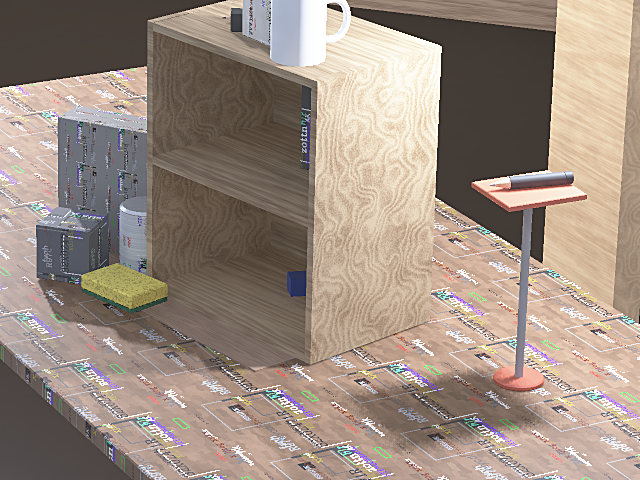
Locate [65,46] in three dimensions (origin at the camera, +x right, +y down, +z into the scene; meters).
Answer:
(-0.646, -0.491, 7.497)

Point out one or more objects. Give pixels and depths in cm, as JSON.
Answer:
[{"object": "box", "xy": [71, 244], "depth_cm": 428.9}, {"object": "mug", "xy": [302, 31], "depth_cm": 395.2}]

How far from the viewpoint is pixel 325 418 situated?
3909 mm

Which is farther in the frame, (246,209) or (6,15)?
(6,15)

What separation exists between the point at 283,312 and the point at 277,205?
8.68 inches

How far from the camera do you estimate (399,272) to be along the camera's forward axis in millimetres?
4139

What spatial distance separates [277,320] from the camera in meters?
4.173

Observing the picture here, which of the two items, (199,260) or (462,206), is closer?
(199,260)

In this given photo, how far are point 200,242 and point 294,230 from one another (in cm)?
15.0

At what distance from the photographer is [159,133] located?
420.4 centimetres

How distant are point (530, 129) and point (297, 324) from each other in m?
2.912

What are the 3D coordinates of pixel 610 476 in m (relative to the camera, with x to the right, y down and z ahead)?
(0.371, 0.302, 3.769)

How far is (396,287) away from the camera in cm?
414.4

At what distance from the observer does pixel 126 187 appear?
4376 millimetres

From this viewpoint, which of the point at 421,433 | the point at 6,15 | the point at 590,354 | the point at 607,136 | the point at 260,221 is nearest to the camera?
the point at 421,433

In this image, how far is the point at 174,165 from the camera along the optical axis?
417.6cm

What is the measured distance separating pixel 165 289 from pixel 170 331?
10.3 centimetres

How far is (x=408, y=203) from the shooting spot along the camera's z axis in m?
4.110
